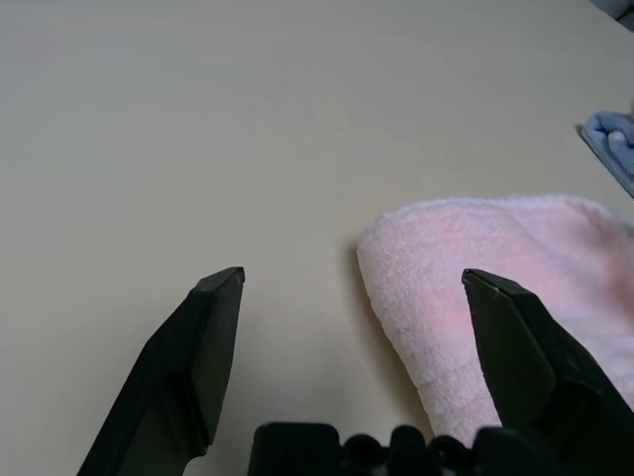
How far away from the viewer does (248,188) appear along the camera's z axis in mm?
264

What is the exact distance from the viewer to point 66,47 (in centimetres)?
31.2

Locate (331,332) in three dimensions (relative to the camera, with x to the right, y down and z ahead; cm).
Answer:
(0.8, 5.1, 21.4)

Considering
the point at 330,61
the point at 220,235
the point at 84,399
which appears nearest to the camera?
the point at 84,399

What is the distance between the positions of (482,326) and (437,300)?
0.296 ft

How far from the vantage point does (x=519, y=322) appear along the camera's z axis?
0.276 feet

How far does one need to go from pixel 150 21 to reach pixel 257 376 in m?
0.345

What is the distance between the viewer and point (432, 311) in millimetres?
188

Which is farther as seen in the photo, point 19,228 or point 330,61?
point 330,61

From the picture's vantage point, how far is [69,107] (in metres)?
0.273

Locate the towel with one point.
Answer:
(494,269)

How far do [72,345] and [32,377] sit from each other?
0.063 feet

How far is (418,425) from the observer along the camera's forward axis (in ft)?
0.636

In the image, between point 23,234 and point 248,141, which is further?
point 248,141

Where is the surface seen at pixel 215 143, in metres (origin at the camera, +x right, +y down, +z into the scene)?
(-0.074, -0.071, 0.283)

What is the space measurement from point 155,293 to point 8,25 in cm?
28.1

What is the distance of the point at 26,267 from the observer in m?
0.200

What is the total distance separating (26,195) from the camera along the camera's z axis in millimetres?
225
